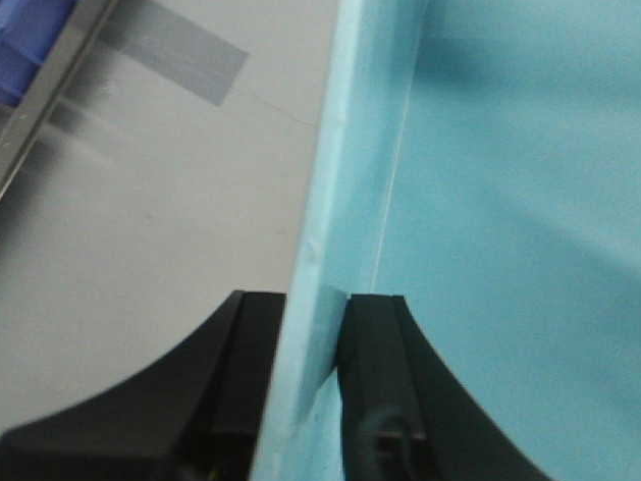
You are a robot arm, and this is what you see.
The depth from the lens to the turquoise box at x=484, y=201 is 19.7 centimetres.
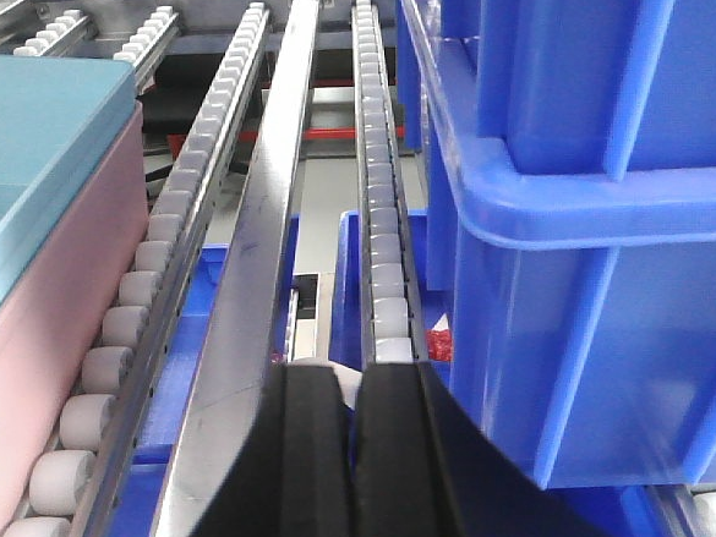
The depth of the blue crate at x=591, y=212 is 17.1 centimetres.
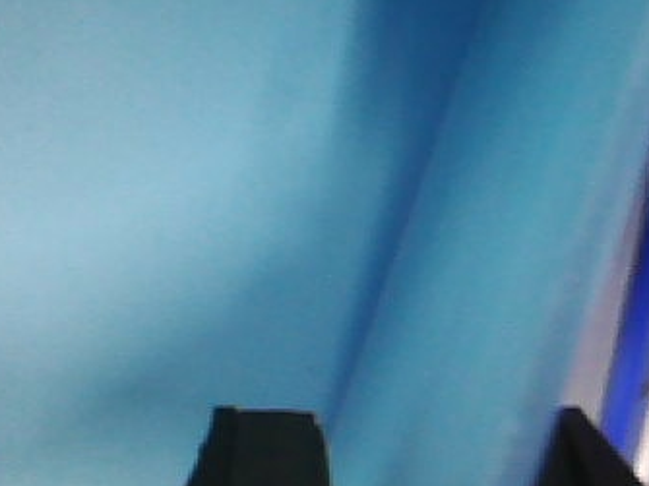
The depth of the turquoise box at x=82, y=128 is 20.2 centimetres.
